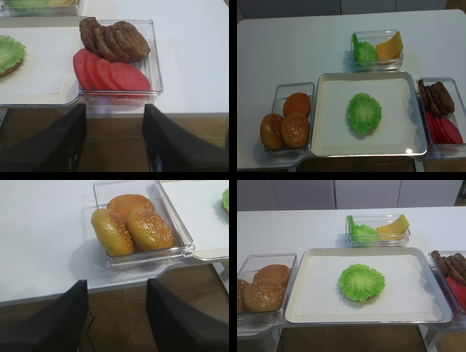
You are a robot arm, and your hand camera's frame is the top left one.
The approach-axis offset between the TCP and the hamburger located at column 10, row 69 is 22.0 centimeters.
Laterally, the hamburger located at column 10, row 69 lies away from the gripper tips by 20.0 centimeters left.
